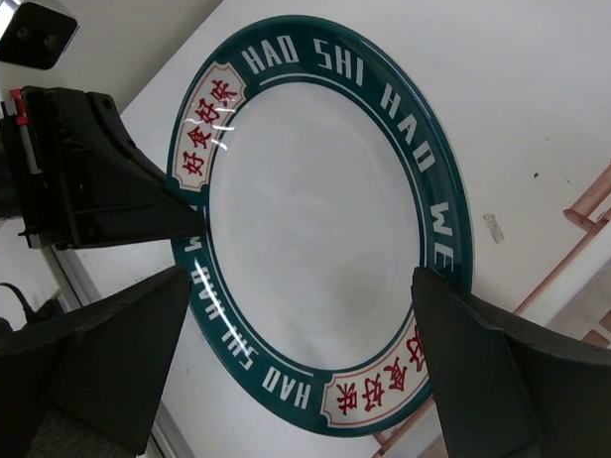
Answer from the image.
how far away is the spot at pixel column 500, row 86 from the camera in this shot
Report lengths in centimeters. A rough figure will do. Estimated at 41 cm.
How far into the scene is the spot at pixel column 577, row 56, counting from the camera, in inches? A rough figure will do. Its depth is about 15 in.
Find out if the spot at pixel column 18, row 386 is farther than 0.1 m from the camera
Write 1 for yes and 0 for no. 0
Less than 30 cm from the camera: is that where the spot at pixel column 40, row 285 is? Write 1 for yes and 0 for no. 0
